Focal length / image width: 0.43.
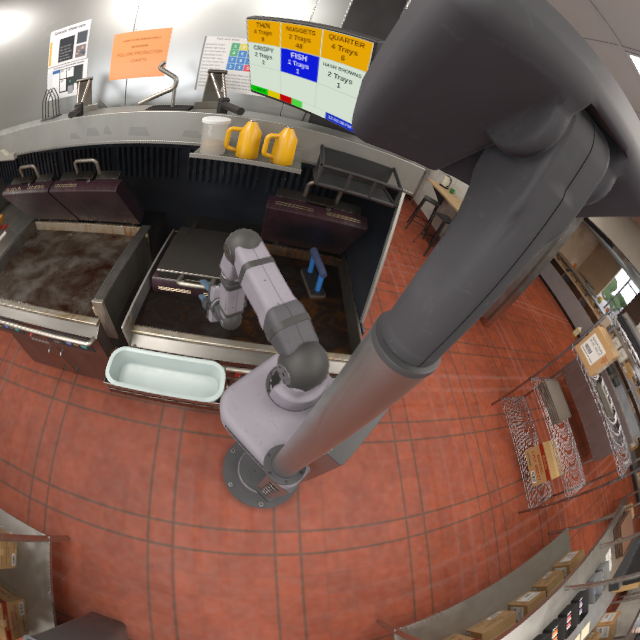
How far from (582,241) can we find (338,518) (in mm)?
11588

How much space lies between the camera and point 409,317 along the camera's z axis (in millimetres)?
142

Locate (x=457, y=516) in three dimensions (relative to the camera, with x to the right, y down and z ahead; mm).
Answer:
(1074, 1534, 1558)

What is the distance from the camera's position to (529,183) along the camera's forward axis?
0.071m

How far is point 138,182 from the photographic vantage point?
1.325 m

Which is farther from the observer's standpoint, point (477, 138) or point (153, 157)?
point (153, 157)

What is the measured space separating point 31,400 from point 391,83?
2.466 metres

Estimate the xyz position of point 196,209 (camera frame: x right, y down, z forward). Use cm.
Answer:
(-80.2, -71.7, 155.3)

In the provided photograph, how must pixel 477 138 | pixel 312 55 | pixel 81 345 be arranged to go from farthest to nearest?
pixel 81 345 → pixel 312 55 → pixel 477 138

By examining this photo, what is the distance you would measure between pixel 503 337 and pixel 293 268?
329.3 centimetres

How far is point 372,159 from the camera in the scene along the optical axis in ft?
2.624

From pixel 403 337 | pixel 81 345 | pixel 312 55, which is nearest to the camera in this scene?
pixel 403 337

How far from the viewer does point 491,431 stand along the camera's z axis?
2.171 m

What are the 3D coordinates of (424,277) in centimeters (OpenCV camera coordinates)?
(5.5, -2.2, 13.5)

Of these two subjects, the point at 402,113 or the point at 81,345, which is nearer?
the point at 402,113

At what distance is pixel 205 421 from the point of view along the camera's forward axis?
5.217 ft

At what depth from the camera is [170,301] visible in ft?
3.613

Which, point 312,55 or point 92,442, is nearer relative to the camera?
point 312,55

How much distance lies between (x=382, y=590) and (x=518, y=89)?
213.8 centimetres

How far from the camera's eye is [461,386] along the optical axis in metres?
2.433

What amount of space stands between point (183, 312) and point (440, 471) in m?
2.104

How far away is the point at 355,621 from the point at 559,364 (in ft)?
15.661

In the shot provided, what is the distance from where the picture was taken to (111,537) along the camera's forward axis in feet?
2.919
